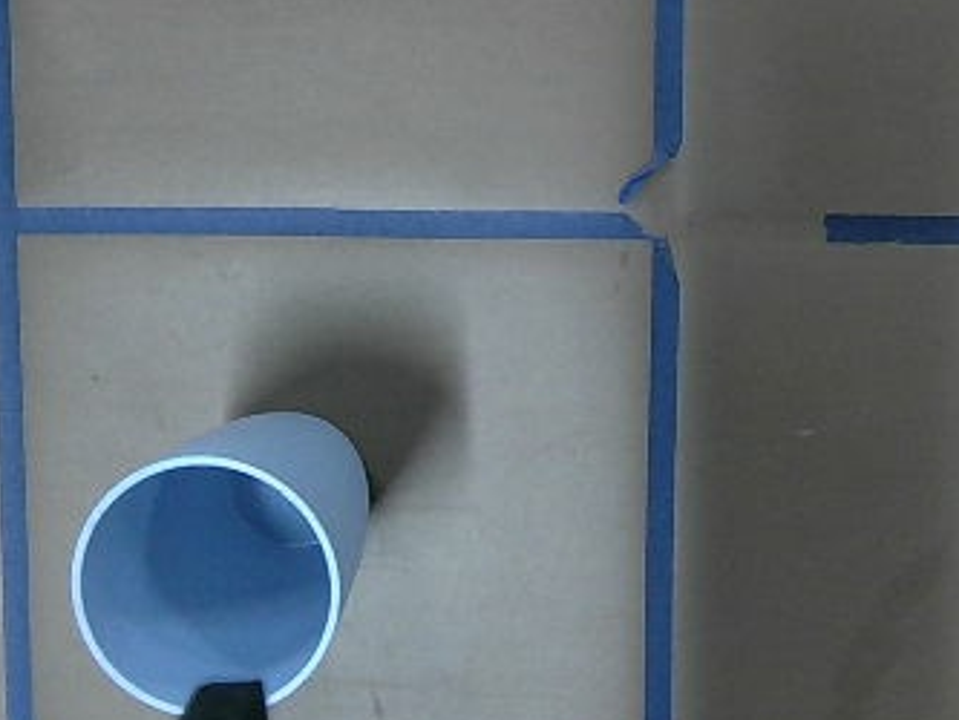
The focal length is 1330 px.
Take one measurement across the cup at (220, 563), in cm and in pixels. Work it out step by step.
Physical size ≈ 8.2 cm
Edges: (73, 563), (358, 563)
Apparent size = 358 − 73 = 285 px
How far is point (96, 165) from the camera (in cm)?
48.0
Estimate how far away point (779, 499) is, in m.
0.483
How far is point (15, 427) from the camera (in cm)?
49.2
